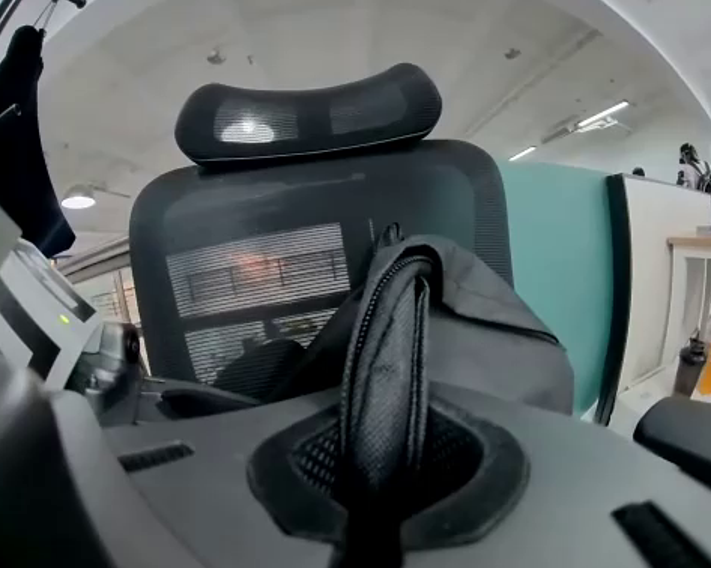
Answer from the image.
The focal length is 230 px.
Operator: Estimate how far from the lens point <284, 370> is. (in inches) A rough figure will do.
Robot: 9 in
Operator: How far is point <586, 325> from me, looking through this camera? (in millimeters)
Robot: 428 mm
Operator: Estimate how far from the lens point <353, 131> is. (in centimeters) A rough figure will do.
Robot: 27 cm
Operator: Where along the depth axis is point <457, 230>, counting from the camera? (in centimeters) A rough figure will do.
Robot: 26 cm
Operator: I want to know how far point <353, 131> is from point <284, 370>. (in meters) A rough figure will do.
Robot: 0.31 m
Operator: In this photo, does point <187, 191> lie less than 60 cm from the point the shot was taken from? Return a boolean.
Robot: true
